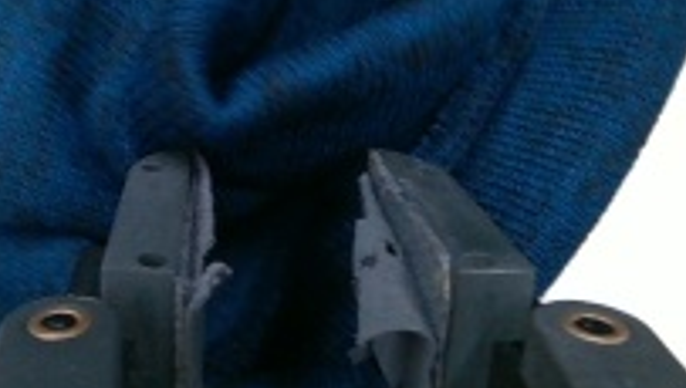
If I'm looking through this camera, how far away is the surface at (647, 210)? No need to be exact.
approx. 139 mm
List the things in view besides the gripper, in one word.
Fabric
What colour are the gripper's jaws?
Dark grey
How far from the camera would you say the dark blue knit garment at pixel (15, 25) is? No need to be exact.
approx. 114 mm
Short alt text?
Open gripper jaws at folded knit fabric
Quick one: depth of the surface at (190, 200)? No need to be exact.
approx. 87 mm
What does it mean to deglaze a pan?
Loosening browned bits with liquid
